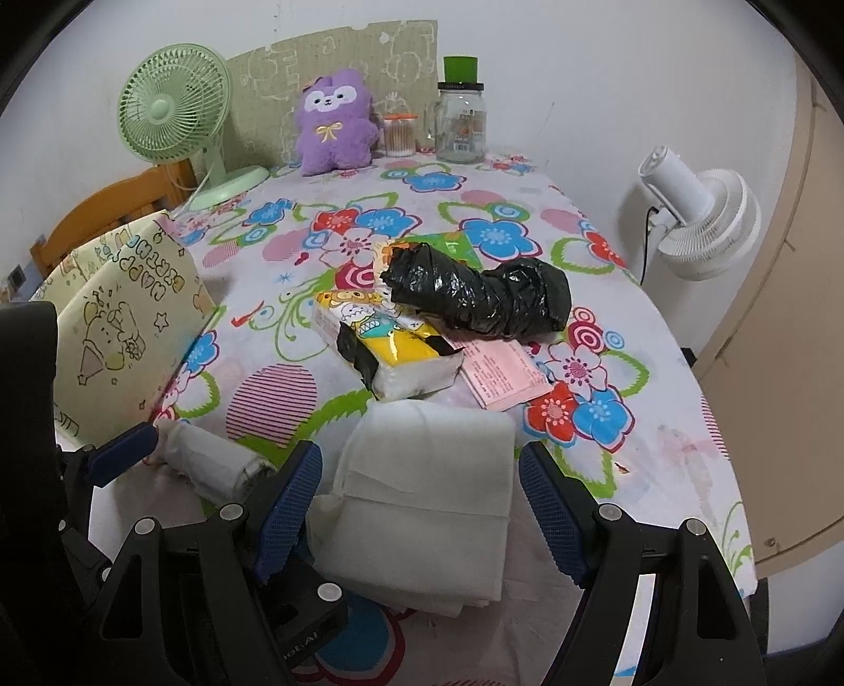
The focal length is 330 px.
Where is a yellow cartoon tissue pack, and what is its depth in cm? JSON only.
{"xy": [400, 355], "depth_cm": 14.0}
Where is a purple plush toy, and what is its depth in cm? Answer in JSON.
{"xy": [338, 134], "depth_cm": 41.0}
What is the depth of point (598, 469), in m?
0.135
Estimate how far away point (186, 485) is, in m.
0.133
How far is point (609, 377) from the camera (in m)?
0.170
